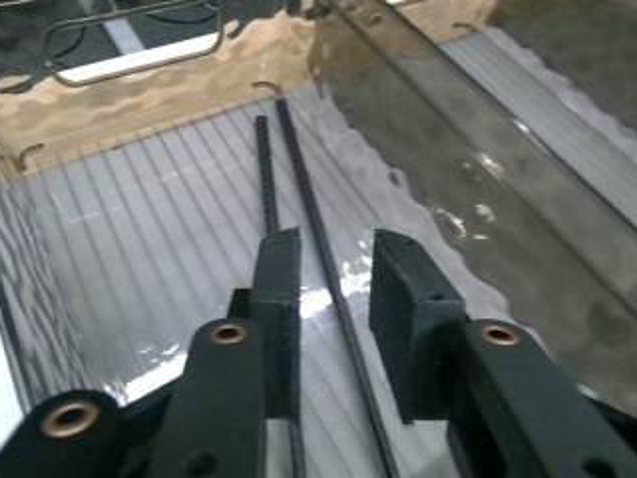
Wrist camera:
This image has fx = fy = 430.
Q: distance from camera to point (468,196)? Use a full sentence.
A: The estimated depth of point (468,196) from the camera is 16.8 cm.
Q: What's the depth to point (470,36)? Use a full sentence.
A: Point (470,36) lies at roughly 33.0 cm from the camera.
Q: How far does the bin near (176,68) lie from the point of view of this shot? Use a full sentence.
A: Measured from the camera, the bin near (176,68) is 22.6 cm away.
